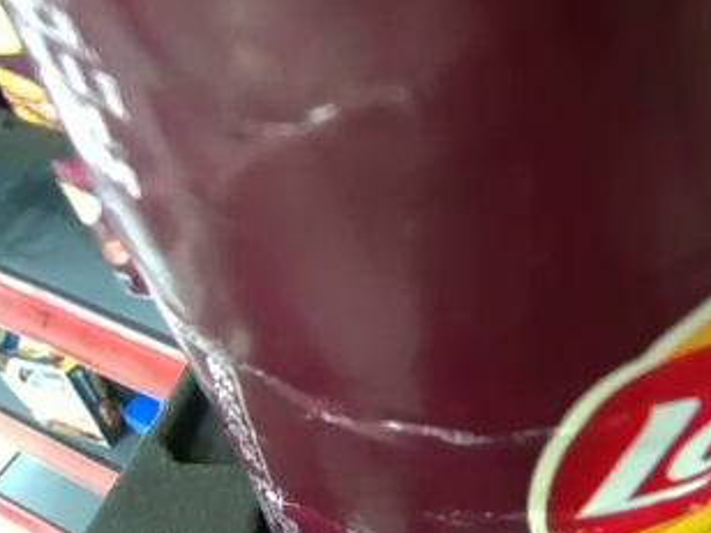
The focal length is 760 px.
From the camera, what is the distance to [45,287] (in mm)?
544

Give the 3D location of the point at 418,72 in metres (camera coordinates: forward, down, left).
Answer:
(0.035, -0.009, -0.003)

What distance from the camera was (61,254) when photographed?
558 millimetres

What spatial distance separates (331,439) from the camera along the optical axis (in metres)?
0.059

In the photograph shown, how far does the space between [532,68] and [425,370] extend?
0.074 feet

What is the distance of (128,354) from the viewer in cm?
52.9

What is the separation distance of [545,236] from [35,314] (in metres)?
0.577

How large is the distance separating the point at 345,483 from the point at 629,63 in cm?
4.3

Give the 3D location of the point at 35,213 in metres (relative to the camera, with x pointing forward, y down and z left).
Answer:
(0.593, -0.040, 0.241)

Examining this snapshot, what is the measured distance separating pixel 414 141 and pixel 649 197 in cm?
1.3

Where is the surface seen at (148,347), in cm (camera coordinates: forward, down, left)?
(50.8, 5.4, 13.4)

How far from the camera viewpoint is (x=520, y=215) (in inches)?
1.55

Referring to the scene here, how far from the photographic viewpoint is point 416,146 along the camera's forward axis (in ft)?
0.124

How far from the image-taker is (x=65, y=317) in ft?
1.780

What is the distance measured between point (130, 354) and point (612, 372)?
512 millimetres

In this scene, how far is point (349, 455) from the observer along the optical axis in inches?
2.34

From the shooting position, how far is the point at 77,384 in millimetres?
838
